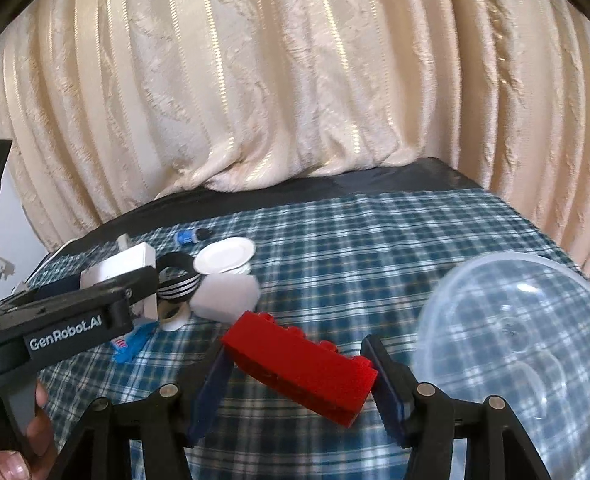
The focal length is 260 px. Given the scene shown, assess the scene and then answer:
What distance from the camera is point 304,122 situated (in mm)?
376

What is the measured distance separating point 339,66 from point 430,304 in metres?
0.43

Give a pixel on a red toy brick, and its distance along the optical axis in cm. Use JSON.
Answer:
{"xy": [297, 371], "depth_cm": 8.4}

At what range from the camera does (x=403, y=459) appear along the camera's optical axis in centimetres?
9.3

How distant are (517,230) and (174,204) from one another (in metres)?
0.60

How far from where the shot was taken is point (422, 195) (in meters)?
0.35

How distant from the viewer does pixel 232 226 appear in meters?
0.36

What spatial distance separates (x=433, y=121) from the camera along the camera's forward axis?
0.44 m

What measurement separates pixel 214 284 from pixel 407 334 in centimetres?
16.2

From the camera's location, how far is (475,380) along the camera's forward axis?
0.12 m

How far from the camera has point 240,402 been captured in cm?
14.3

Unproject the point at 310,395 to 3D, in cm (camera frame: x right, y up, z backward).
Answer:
(0.6, -5.5, -7.9)

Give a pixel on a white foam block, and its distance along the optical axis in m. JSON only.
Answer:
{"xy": [227, 299], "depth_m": 0.197}

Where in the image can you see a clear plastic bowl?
(538, 363)

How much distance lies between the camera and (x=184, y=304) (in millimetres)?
218

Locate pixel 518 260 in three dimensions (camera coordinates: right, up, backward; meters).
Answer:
(0.197, -0.009, -0.162)

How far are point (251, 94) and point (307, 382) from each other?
482 mm

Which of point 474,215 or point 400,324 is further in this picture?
point 474,215

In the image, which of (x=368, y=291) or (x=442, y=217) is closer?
(x=368, y=291)

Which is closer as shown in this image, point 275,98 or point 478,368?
point 478,368

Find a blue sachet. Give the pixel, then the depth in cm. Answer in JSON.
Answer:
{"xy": [129, 344], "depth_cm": 17.8}

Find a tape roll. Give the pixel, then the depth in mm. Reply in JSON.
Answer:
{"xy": [173, 315], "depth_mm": 208}
